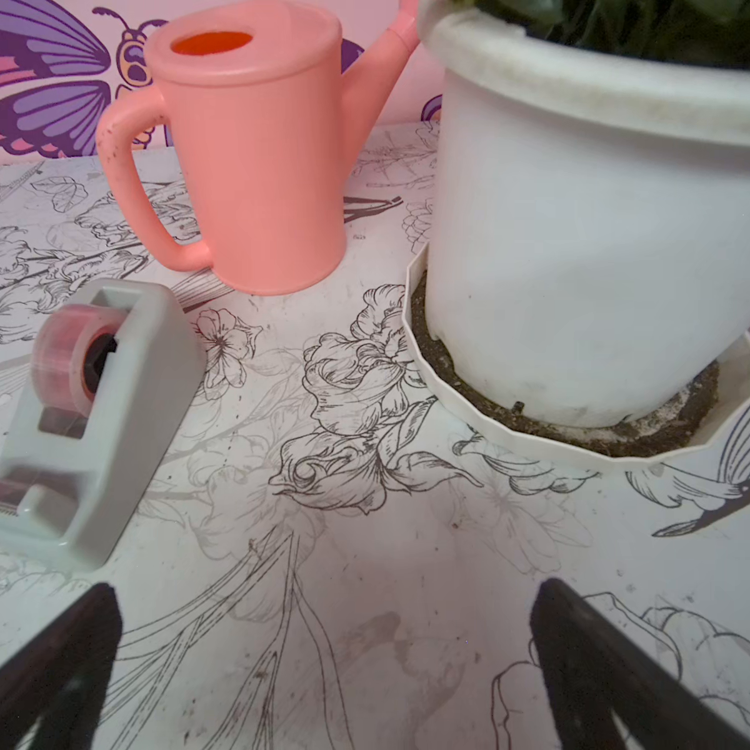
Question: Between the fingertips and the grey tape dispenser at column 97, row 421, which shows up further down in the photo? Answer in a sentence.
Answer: The fingertips are further down in the photo.

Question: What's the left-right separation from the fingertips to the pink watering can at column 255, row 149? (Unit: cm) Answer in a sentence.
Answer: The left/right displacement of the pink watering can at column 255, row 149 relative to the tool tip is 3.6 cm left.

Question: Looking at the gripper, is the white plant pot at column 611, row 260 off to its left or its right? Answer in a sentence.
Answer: The white plant pot at column 611, row 260 lies to the gripper's right.

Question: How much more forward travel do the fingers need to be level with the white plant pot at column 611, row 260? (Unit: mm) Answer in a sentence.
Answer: The along-axis distance from the fingertips to the white plant pot at column 611, row 260 works out to 65 mm.

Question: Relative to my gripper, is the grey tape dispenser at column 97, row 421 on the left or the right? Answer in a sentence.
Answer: The grey tape dispenser at column 97, row 421 lies to the gripper's left.

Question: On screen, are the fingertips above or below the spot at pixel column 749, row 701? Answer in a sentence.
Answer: In the photo, the fingertips are above the spot at pixel column 749, row 701.

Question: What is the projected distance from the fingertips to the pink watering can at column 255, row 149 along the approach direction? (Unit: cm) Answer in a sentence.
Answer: The along-axis distance from the fingertips to the pink watering can at column 255, row 149 works out to 16.4 cm.

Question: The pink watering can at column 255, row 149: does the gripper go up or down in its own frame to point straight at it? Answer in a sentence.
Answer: In the gripper's frame, the vertical direction toward the pink watering can at column 255, row 149 is up.

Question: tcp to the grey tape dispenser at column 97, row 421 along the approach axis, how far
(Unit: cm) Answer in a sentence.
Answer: The remaining forward travel before the fingers are even with the grey tape dispenser at column 97, row 421 is 8.2 cm.

